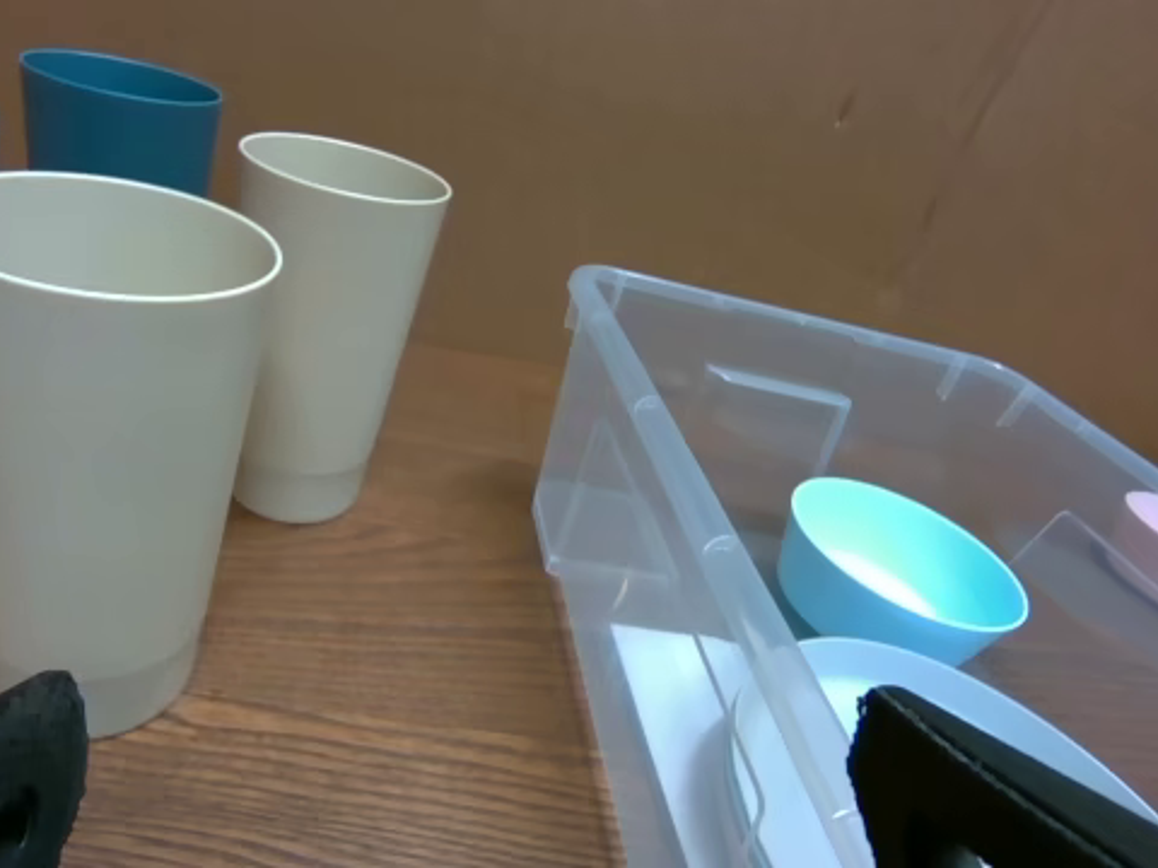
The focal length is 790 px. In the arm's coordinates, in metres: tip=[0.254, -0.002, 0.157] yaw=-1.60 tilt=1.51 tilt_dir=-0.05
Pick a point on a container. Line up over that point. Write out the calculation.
Container: pixel (732, 396)
Going straight down, the gripper lands: below the image
Error right in the image ≈ 0.171 m
Error up in the image ≈ 0.326 m
Image right, in the arm's axes = (cos(yaw), sin(yaw)) = (cos(-1.60), sin(-1.60)) = (-0.029, -1.000)
Image up, in the arm's axes = (-sin(yaw), cos(yaw)) = (1.000, -0.029)
Move = error right · image right + error up · image up = 0.171 · (-0.029, -1.000) + 0.326 · (1.000, -0.029) = (0.321, -0.180) m
Target = tip + move = (0.254, -0.002) + (0.321, -0.180) = (0.575, -0.182) m
Distance to move = √(0.321² + (-0.180)²) = 0.368 m
Lined up to begin with (within 0.02 m)? 0.368 ≥ 0.02, so no
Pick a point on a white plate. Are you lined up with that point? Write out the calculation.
White plate: pixel (855, 664)
Going straight down, the gripper lands: below the image
Error right in the image ≈ 0.208 m
Error up in the image ≈ 0.181 m
Image right, in the arm's axes = (cos(yaw), sin(yaw)) = (cos(-1.60), sin(-1.60)) = (-0.029, -1.000)
Image up, in the arm's axes = (-sin(yaw), cos(yaw)) = (1.000, -0.029)
Move = error right · image right + error up · image up = 0.208 · (-0.029, -1.000) + 0.181 · (1.000, -0.029) = (0.175, -0.213) m
Target = tip + move = (0.254, -0.002) + (0.175, -0.213) = (0.429, -0.215) m
Distance to move = √(0.175² + (-0.213)²) = 0.276 m
Lined up (within 0.02 m)? 0.276 ≥ 0.02, so no
